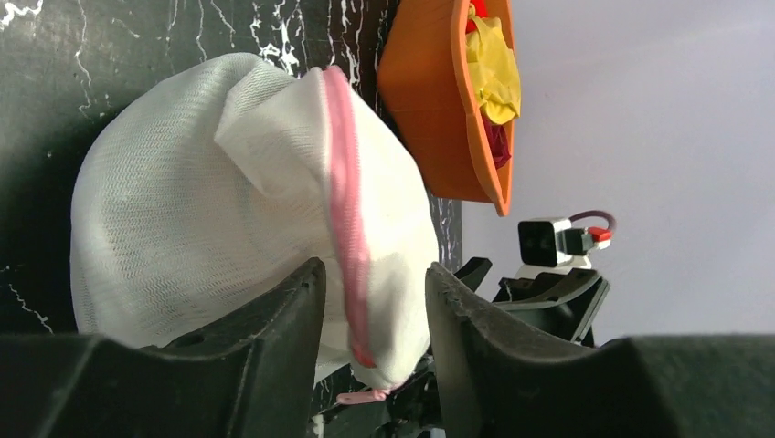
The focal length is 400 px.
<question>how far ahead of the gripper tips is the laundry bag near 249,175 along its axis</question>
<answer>Something like 1.7 centimetres.</answer>
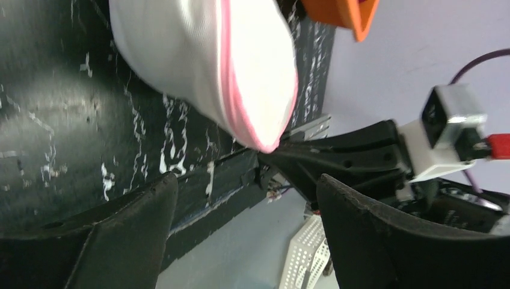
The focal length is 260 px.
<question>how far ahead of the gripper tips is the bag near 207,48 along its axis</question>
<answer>Something like 4.3 centimetres.</answer>
